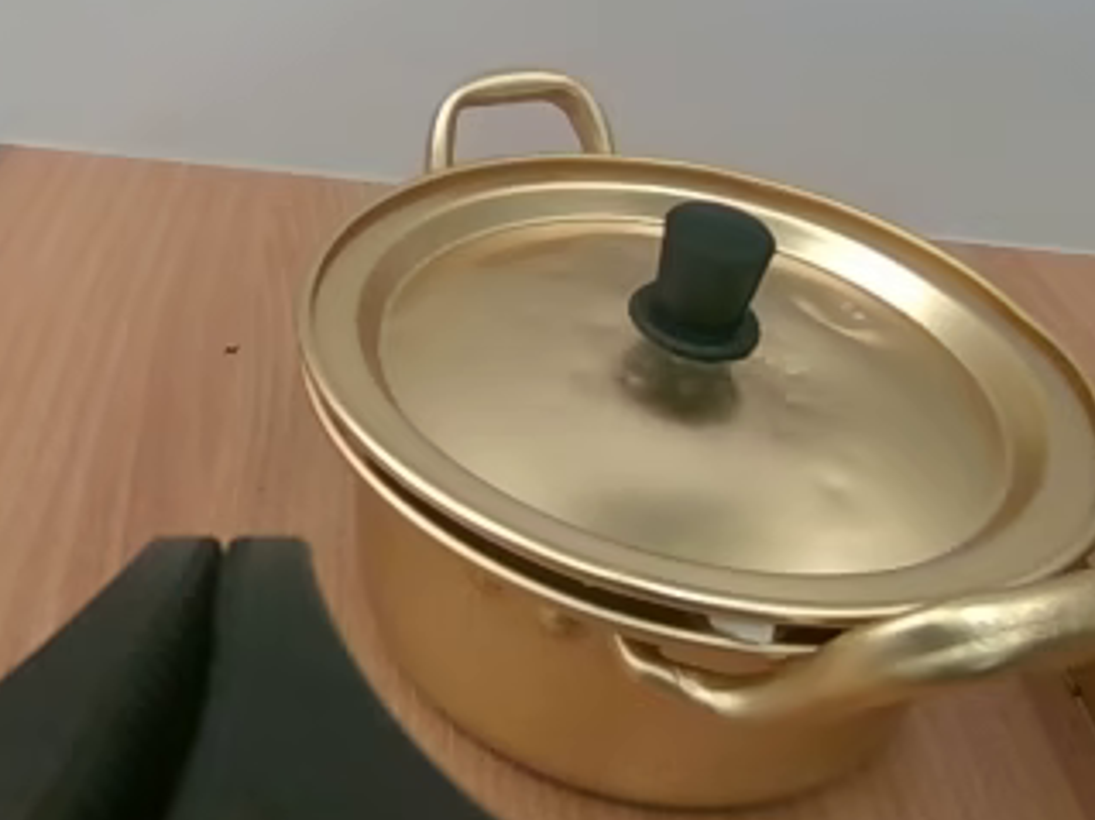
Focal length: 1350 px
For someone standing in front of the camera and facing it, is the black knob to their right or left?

left

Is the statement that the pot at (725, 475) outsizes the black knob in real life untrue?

no

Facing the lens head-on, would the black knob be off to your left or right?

left

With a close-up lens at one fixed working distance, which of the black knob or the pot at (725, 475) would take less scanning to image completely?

the black knob

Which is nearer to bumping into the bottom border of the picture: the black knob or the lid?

the lid

